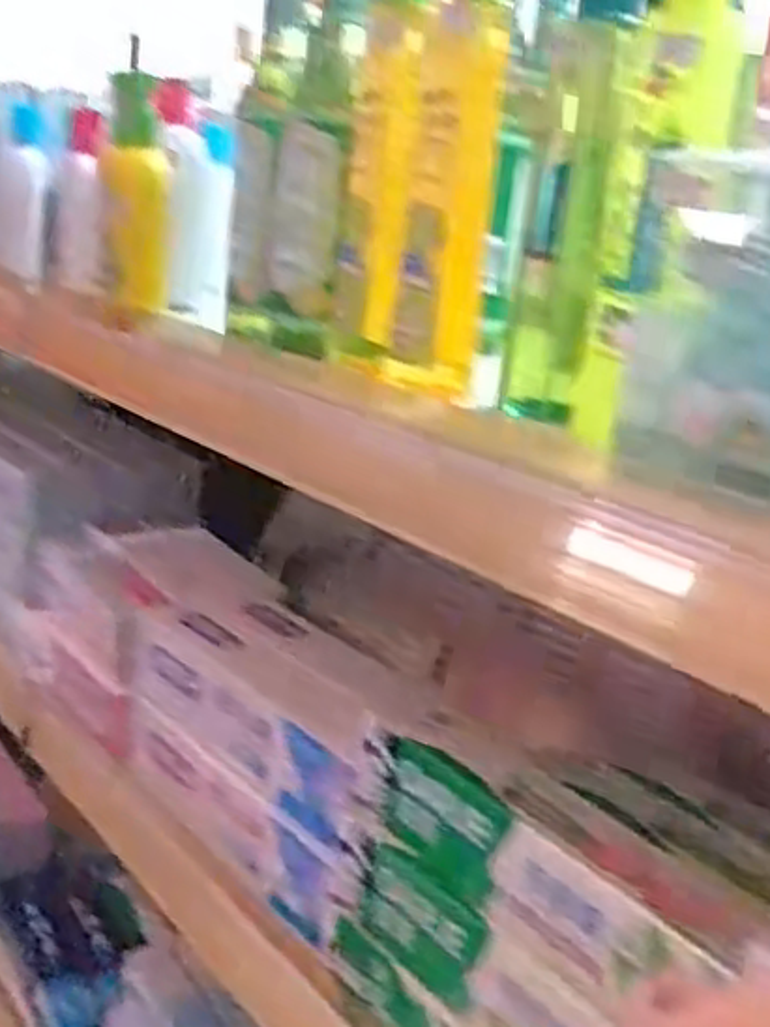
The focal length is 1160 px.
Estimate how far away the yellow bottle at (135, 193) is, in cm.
70.4
